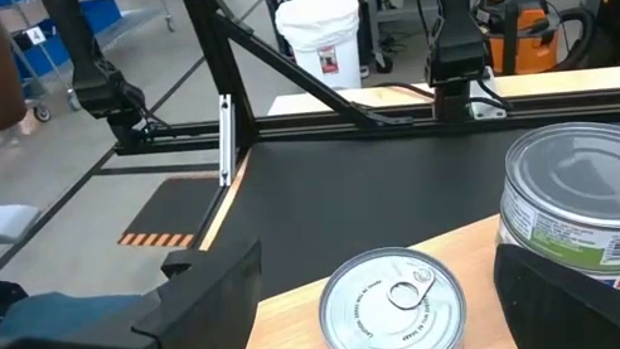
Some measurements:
What distance separates the point at (131, 184) from the camera? Use a full sentence.
From where the picture was taken, the point at (131, 184) is about 2.42 m away.
Does the point at (441, 247) or the point at (229, 170) sit farther from the camera? Use a full sentence.
Looking at the point at (441, 247) and the point at (229, 170), the one further back is the point at (229, 170).
At what distance from the camera does the point at (343, 301) appear? Use a full sentence.
The estimated depth of the point at (343, 301) from the camera is 0.24 m.
Please determine how far apart the point at (282, 42) and the point at (382, 62) are. Use a full sentence.
Going straight from the point at (282, 42) to the point at (382, 62) covers 0.69 m.
How far off is the point at (382, 62) from whoever took this picture? Use a full sentence.
The camera is separated from the point at (382, 62) by 2.82 m.
Taking 5 m as the threshold, is the point at (282, 42) beyond it from the camera?
No.
